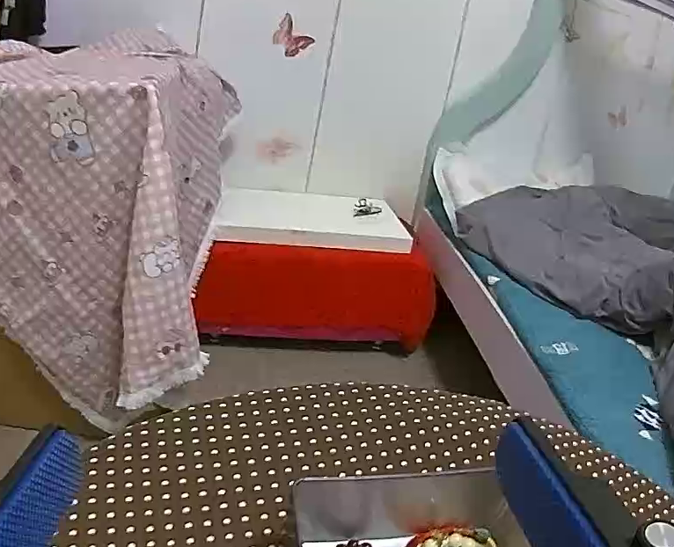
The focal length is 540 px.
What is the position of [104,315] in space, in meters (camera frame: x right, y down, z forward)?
(-0.433, 0.078, 0.949)

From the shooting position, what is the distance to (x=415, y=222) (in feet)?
5.92

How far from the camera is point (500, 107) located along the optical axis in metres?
1.66

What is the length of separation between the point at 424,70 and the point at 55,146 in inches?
45.36

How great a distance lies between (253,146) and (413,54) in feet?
1.87

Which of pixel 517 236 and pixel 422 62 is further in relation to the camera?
pixel 422 62

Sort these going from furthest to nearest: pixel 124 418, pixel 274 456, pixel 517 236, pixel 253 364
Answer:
pixel 253 364 → pixel 517 236 → pixel 124 418 → pixel 274 456

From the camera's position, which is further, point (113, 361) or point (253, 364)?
point (253, 364)

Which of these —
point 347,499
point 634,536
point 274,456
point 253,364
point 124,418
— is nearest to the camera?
point 634,536

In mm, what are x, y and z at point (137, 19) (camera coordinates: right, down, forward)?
(-557, -733, 1362)

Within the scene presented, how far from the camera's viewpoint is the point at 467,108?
1647mm

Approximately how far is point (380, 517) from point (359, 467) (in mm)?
71

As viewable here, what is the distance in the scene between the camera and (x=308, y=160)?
167.2cm

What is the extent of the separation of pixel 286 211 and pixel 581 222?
0.85 meters

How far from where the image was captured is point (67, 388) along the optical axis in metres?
1.00

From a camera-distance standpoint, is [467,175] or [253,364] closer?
[253,364]

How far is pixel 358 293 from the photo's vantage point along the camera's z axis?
4.975ft

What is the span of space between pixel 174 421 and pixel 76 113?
66.2 cm

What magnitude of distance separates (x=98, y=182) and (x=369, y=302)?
878 millimetres

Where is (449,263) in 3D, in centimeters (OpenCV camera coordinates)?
(31.9, -2.9, 152.3)

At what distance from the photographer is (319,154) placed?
167.2 cm

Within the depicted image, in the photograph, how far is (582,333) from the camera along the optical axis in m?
1.13

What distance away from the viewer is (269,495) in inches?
12.80
